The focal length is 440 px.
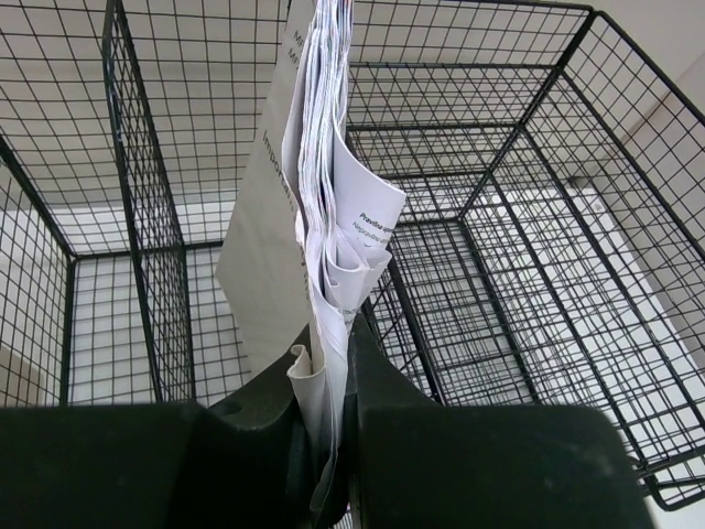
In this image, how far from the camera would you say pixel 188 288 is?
0.393 metres

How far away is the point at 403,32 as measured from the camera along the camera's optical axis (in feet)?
1.114

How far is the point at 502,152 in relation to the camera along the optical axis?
421mm

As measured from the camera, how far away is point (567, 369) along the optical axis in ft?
1.387

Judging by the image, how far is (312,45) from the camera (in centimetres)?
8.5

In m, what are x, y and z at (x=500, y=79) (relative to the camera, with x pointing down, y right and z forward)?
(-0.163, 0.127, 0.376)

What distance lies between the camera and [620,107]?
0.495m

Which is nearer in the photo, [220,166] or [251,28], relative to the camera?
[251,28]

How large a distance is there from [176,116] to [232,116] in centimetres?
4.6

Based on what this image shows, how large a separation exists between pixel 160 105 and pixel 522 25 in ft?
0.989

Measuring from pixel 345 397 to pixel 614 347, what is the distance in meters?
0.476

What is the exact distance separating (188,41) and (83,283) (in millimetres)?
223

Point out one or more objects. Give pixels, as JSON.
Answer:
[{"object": "black wire mesh organizer", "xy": [496, 277]}]

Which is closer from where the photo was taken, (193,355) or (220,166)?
(193,355)

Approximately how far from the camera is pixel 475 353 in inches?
16.50

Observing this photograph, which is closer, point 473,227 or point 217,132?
point 217,132

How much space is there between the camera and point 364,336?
12.0 centimetres

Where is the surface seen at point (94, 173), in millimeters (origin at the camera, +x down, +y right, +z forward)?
(-84, -232, 384)
